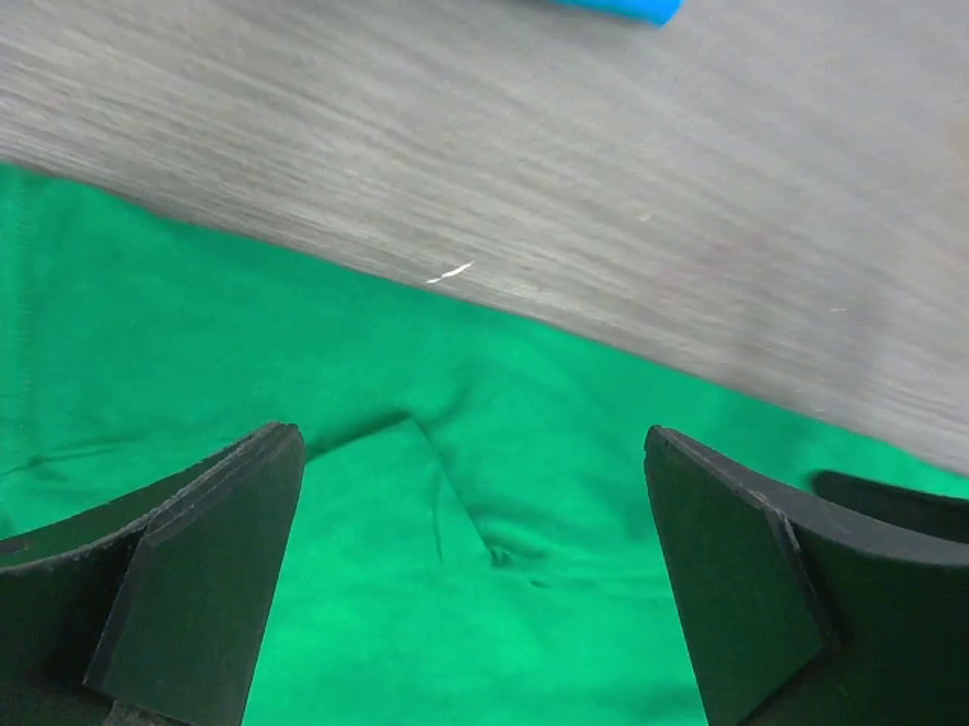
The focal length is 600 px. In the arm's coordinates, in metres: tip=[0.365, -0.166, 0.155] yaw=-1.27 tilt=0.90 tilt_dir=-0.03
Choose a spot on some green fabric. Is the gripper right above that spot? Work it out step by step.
Green fabric: pixel (473, 578)
Going straight down, the gripper lands at: (368, 395)
Offset right in the picture ~ 0.051 m
Offset up in the picture ~ -0.092 m
Picture right, in the arm's axes = (cos(yaw), sin(yaw)) = (cos(-1.27), sin(-1.27)) = (0.296, -0.955)
Picture up, in the arm's axes = (-sin(yaw), cos(yaw)) = (0.955, 0.296)
Move = offset right * picture right + offset up * picture up = 0.051 * (0.296, -0.955) + (-0.092) * (0.955, 0.296) = (-0.073, -0.076) m
Goal = tip + move = (0.365, -0.166) + (-0.073, -0.076) = (0.292, -0.242) m
Distance to move = sqrt((-0.073)**2 + (-0.076)**2) = 0.105 m
Lined up (within 0.02 m)? 0.105 >= 0.02, so no
